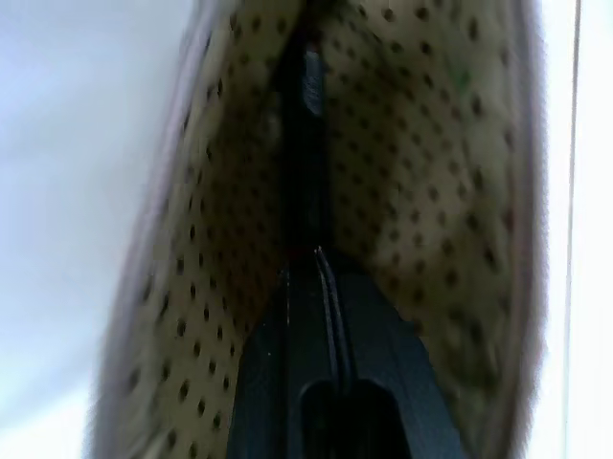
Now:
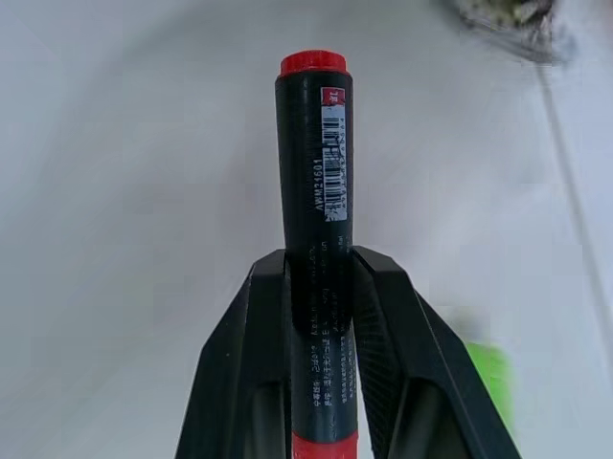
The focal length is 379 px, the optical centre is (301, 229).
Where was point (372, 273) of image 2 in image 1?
on the gripper
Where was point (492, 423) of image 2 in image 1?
on the gripper
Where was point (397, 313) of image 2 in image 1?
on the gripper
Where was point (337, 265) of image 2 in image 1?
moved
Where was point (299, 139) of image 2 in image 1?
moved
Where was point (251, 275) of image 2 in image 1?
on the gripper
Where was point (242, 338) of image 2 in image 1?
on the gripper
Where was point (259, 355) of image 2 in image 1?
on the gripper
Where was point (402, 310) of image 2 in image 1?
on the gripper
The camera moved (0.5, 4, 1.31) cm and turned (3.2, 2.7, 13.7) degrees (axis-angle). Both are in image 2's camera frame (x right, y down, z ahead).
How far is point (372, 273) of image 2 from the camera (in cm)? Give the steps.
In image 1: it moves with the camera, so can't triangulate
Depth by eye ≈ 8.0 cm
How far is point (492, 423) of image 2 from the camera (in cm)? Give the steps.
In image 1: it moves with the camera, so can't triangulate
Depth by eye ≈ 5.5 cm
